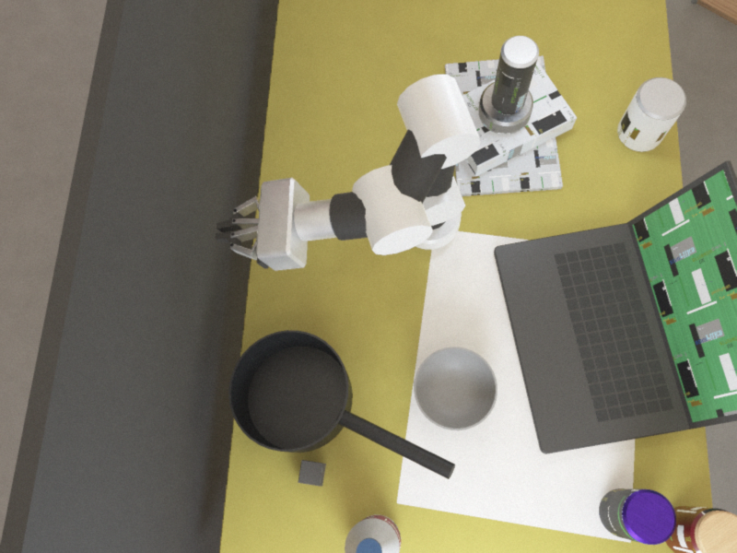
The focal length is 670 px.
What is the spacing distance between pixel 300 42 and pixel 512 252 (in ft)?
1.796

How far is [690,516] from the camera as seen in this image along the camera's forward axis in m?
0.866

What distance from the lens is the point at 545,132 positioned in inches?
42.92

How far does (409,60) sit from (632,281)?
54.1 centimetres

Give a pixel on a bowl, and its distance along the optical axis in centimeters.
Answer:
(455, 388), 101.9 centimeters

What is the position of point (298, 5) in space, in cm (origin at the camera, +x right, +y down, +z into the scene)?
(-12.9, -50.2, 125.0)

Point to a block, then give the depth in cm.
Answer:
(311,473), 97.0 cm

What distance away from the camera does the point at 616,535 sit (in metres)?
0.931

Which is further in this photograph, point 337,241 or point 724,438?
point 724,438

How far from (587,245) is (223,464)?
0.706m

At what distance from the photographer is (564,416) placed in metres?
0.989

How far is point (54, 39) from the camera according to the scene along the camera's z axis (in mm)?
2240

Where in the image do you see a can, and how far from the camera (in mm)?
(637, 515), 841 mm

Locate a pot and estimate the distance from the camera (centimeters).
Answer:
(306, 400), 103.0 centimeters

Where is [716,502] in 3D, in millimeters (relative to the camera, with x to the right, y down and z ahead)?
(873, 567, 1688)

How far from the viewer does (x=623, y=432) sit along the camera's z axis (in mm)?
977

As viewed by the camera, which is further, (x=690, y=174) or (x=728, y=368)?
(x=690, y=174)

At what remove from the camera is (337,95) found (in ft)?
3.899

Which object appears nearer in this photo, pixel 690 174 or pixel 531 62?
pixel 531 62

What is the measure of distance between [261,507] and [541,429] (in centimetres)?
42.7

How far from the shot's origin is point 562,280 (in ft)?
3.440
